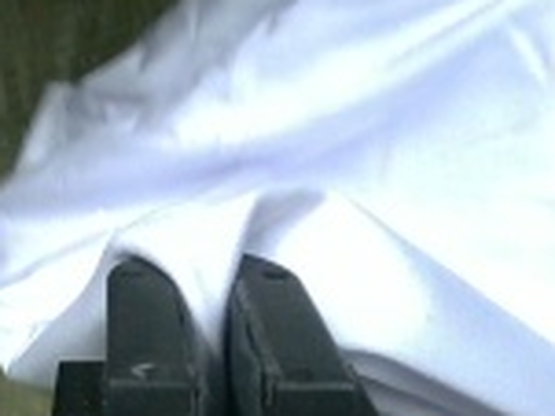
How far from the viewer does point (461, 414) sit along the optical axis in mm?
93

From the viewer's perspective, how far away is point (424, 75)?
4.40 inches

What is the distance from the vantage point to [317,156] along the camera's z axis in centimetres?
10.6

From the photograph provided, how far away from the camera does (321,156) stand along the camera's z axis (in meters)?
0.11

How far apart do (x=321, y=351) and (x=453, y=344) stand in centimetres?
2.1

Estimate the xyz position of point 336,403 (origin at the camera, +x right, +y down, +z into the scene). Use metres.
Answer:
(0.005, 0.018, 0.074)

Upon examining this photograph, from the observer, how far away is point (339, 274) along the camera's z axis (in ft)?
0.31

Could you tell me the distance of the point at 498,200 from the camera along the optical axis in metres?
0.10

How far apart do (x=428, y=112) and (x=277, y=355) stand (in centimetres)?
4.7

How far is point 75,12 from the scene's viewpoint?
0.872 feet

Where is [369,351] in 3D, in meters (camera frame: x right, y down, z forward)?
(0.010, 0.016, 0.091)

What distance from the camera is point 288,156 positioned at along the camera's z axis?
10.5cm

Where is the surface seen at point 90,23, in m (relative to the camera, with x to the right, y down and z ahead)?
(-0.065, -0.063, 0.272)

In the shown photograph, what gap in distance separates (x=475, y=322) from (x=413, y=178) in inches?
0.77

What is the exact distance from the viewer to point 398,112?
0.363 feet

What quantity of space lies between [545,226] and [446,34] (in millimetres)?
29
